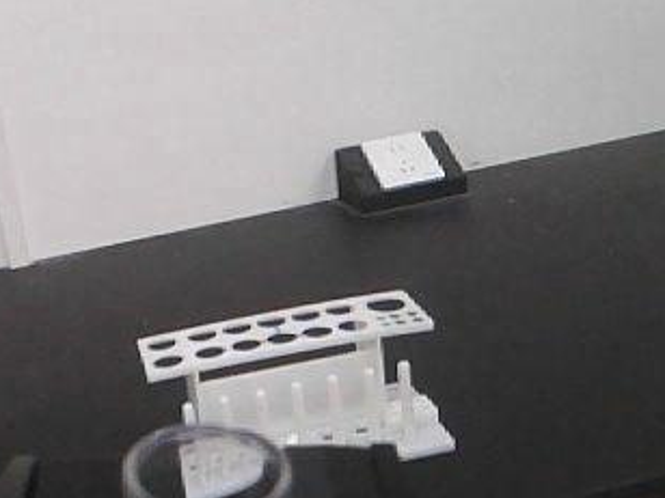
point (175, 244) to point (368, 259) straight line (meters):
0.27
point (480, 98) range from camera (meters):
1.53
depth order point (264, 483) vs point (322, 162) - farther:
point (322, 162)
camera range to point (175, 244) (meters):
1.35
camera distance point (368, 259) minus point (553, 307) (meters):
0.16
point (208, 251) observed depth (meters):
1.32
